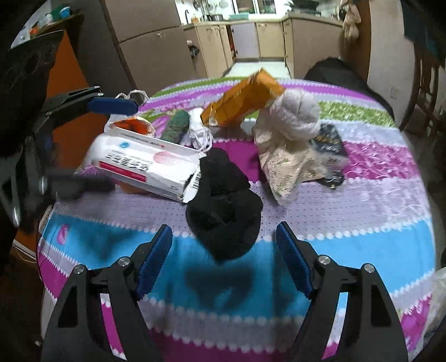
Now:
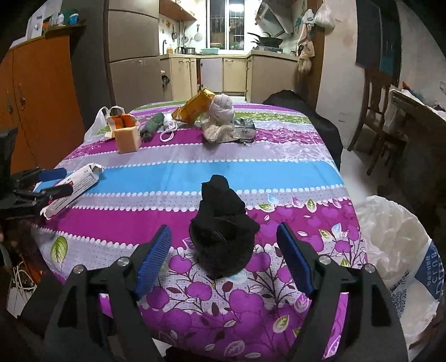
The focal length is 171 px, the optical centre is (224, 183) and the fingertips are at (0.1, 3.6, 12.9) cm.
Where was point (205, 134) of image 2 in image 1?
[268, 175]
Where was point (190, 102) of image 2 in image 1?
[231, 96]
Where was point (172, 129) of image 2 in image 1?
[204, 147]
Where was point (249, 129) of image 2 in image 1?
[339, 155]
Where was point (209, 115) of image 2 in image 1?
[271, 127]
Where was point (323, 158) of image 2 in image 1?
[424, 214]
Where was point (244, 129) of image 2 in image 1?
[333, 156]
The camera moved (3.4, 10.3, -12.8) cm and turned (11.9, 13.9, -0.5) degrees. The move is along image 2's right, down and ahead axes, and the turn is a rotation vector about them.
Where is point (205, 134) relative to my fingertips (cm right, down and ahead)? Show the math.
Match in image 1: (268, 175)
Lens distortion: small
Corrected for the turn = (268, 175) rotated by (-11.9, -13.9, 0.5) degrees = (226, 211)
Parallax in y = 211 - 134 = 77 px
Pixels from centre = 211 - 183 = 28 px
Depth = (focal length · move down - pixels from centre · move ahead) / parallax = (171 · 10.3 - 28 · (-12.8)) / 77 = (1761.3 - (-358.4)) / 77 = 2119.7 / 77 = 27.5 cm
Right of the camera ≈ -3.2 cm
Down from the camera ≈ -8.1 cm
From the fingertips = (right, down, depth) - fingertips = (-3.2, -8.1, 27.5) - (0.1, 3.6, 12.9) = (-3.3, -11.7, 14.6) cm
Between the fingers? no
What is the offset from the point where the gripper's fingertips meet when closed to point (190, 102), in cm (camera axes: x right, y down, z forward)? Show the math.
Match in image 1: (231, 96)
Lens distortion: too large to triangulate
Estimated depth ≈ 30.1 cm
Right of the camera ≈ -6.7 cm
Down from the camera ≈ -15.7 cm
From the fingertips = (right, down, depth) - fingertips = (-6.7, -15.7, 30.1) - (0.1, 3.6, 12.9) = (-6.8, -19.3, 17.2) cm
Between the fingers? no
